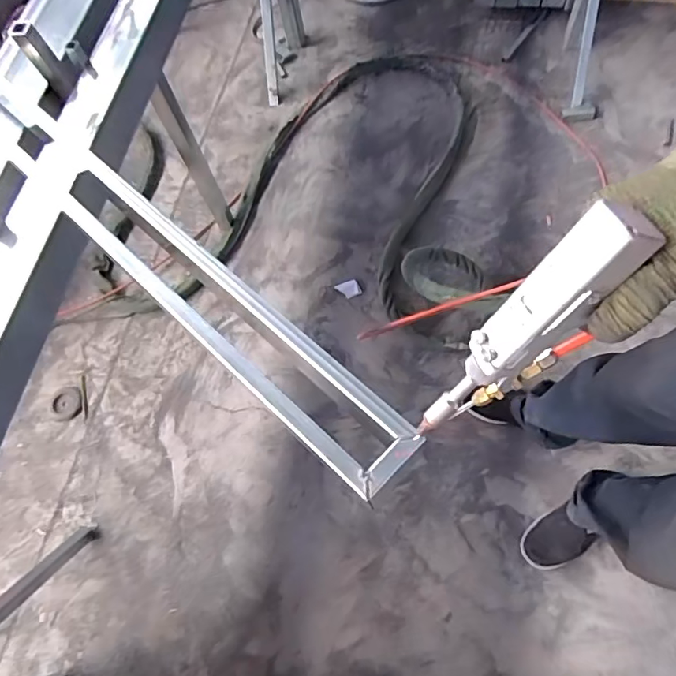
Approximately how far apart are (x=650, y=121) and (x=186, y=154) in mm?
1497

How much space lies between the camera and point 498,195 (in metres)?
1.62

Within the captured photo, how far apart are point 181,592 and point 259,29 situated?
1898 mm

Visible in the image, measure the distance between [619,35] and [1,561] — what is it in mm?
2510

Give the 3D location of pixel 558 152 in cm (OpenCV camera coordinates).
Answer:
(72.7, -60.9, 165.3)

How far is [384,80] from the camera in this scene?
1865 millimetres

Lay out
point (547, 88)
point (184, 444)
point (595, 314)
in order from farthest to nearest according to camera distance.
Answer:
1. point (547, 88)
2. point (184, 444)
3. point (595, 314)

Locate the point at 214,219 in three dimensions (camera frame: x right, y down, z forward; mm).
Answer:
(-374, -362, 1578)

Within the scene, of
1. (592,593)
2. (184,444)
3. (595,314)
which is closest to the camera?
(595,314)

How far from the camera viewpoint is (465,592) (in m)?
1.16

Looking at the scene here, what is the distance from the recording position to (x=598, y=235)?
29.0 centimetres

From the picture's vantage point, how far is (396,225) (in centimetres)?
160.8

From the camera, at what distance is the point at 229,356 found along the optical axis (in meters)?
0.53

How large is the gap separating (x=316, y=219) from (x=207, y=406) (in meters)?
0.67

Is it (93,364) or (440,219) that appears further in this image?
(440,219)

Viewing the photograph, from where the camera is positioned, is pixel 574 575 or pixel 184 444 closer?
pixel 574 575

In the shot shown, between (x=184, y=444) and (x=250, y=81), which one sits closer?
(x=184, y=444)

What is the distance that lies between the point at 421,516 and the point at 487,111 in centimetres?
137.6

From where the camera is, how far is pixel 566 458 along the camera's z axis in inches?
49.82

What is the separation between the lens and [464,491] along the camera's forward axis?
49.74 inches

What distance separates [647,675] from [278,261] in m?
1.37

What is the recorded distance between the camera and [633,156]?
160.2 centimetres

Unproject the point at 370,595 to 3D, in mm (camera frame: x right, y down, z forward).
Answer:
(76, 596, 1183)
